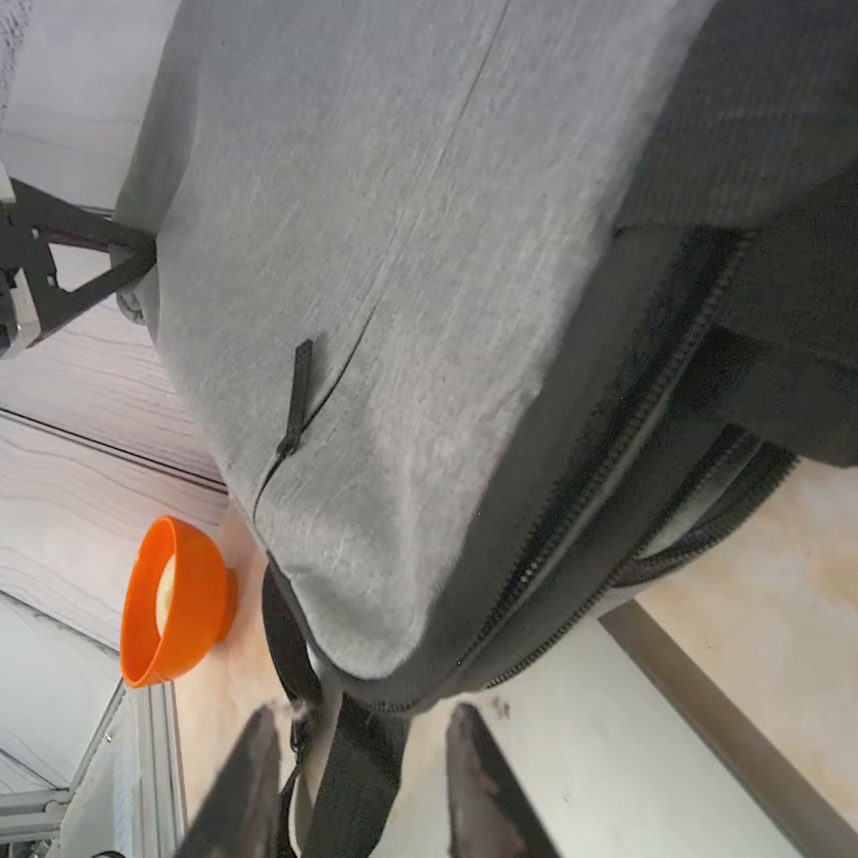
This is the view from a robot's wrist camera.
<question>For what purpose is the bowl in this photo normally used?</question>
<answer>A bowl is normally used for holding or serving food.</answer>
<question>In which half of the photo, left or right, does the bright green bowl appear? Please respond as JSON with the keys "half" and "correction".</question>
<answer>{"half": "left", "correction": "The bowl is orange, not green."}</answer>
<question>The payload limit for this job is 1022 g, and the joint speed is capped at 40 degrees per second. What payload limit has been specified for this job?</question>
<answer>The specified payload limit is 1022 g.</answer>
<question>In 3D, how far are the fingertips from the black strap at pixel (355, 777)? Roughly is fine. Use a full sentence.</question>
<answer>The distance from the fingertips to the black strap at pixel (355, 777) is 17 cm.</answer>
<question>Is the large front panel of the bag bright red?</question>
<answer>No, the large front panel of the bag is grey.</answer>
